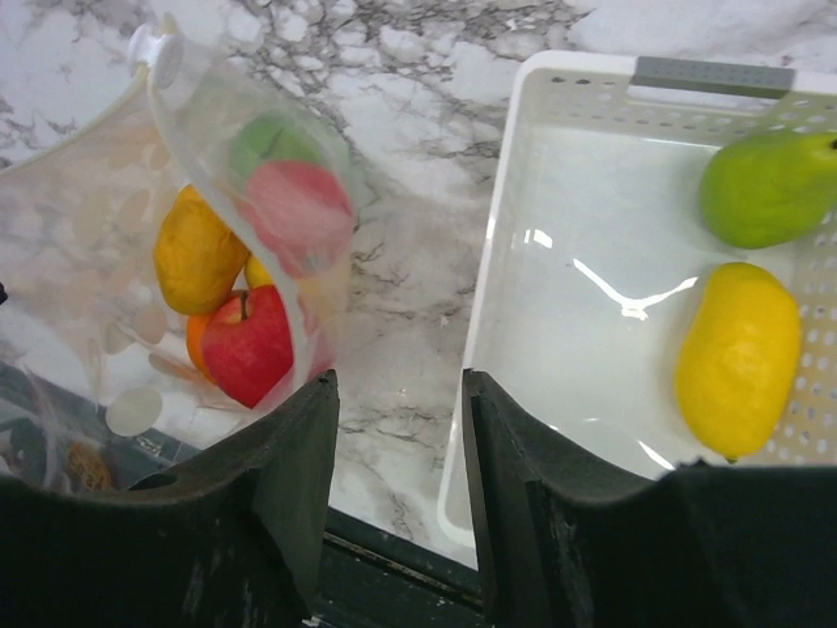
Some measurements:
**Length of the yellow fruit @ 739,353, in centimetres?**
Approximately 11.0cm

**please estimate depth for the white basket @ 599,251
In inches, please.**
Approximately 14.4in

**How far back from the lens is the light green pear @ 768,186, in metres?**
Approximately 0.280m

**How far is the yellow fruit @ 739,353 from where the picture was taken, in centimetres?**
Approximately 30.1cm

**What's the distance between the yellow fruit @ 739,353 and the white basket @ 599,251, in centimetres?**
Approximately 11.2cm

